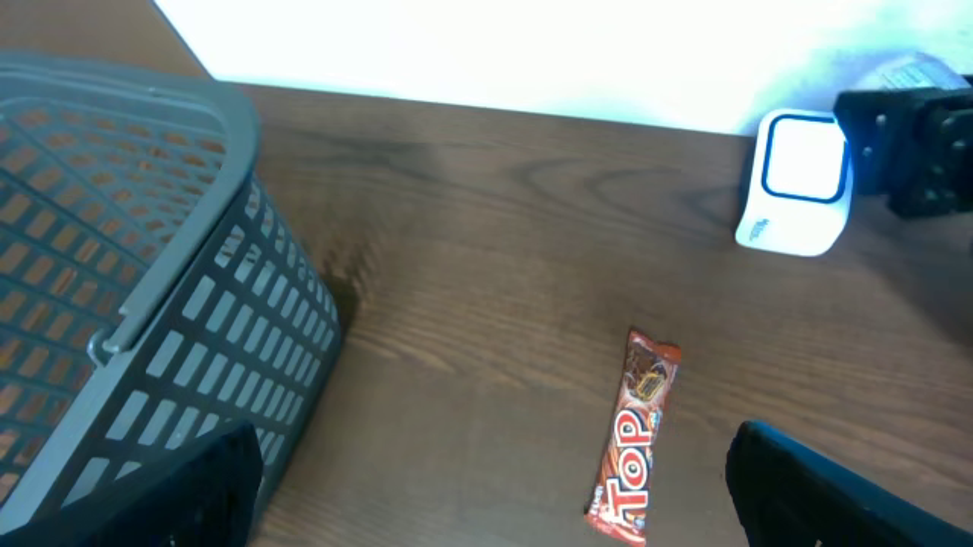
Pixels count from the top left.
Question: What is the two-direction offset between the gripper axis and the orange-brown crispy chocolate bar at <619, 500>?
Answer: Move the gripper 11.0 centimeters right and 28.5 centimeters down.

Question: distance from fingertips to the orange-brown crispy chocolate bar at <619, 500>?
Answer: About 37.7 centimeters straight-line.

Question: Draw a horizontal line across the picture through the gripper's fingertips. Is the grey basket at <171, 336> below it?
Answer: No.

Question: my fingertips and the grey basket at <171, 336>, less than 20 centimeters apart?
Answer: No

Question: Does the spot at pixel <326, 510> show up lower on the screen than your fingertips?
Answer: Yes.

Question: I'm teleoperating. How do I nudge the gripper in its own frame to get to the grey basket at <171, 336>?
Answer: In the end effector's frame, the offset from the fingertips to the grey basket at <171, 336> is 18.0 centimeters left, 8.2 centimeters down and 16.3 centimeters forward.

